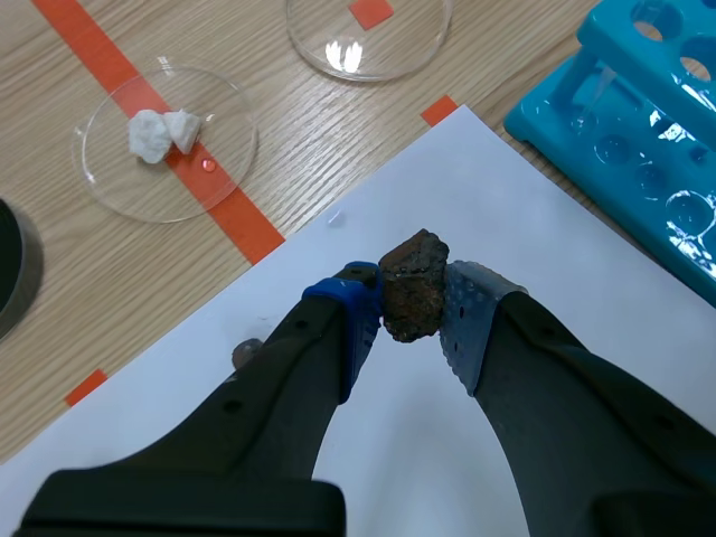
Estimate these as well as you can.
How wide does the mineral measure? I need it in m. Probably around 0.019 m.
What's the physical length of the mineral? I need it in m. 0.036 m or so.
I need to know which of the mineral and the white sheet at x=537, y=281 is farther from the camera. The white sheet is the farther one.
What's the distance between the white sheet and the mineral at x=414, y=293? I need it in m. Close to 0.095 m.
